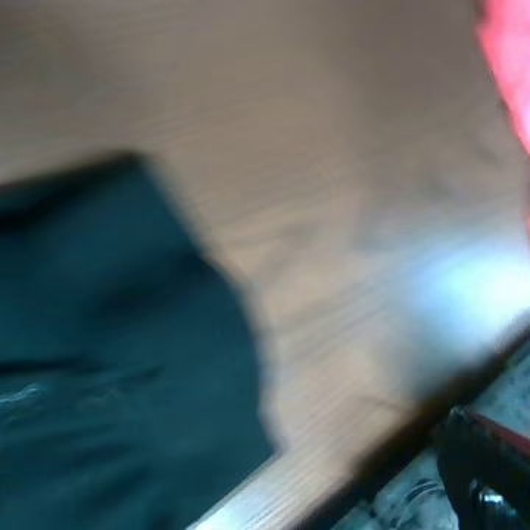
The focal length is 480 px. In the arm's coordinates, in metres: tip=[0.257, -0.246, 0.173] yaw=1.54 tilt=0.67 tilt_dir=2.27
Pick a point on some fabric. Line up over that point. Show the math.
Fabric: at (30, 304)
Going straight down, the gripper lands at: (40, 320)
Offset right in the picture ≈ -0.005 m
Offset up in the picture ≈ 0.009 m
Picture right, in the arm's axes = (cos(yaw), sin(yaw)) = (cos(1.54), sin(1.54)) = (0.031, 1.000)
Picture up, in the arm's axes = (-sin(yaw), cos(yaw)) = (-1.000, 0.031)
Move = offset right × picture right + offset up × picture up = -0.005 × (0.031, 1.000) + 0.009 × (-1.000, 0.031) = (-0.009, -0.005) m
New position = tip + move = (0.257, -0.246) + (-0.009, -0.005) = (0.248, -0.251) m
Distance to move = √((-0.009)² + (-0.005)²) = 0.010 m
Lined up already (within 0.02 m)? 0.010 < 0.02, so yes
